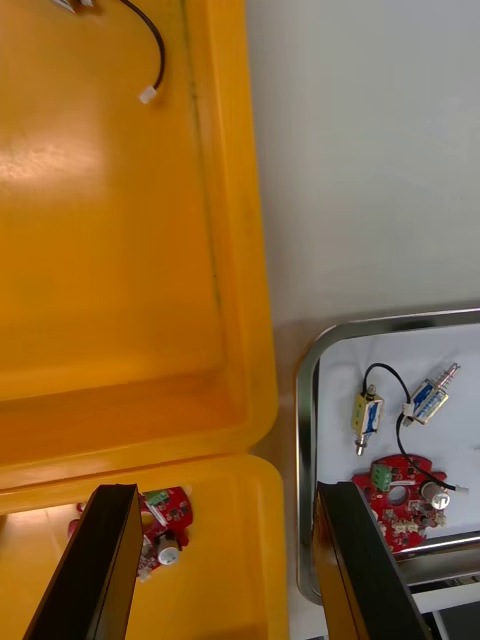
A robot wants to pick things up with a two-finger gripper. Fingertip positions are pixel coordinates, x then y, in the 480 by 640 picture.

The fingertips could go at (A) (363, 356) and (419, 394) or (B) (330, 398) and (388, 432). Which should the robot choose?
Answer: B

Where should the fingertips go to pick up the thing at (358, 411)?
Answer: [[340, 414], [387, 412]]

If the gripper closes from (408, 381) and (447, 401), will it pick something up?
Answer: Yes

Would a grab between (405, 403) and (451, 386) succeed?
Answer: No

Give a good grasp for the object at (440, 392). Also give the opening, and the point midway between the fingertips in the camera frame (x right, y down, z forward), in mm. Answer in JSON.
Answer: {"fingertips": [[400, 384], [445, 413]], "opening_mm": 52, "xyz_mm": [151, 70, 306]}

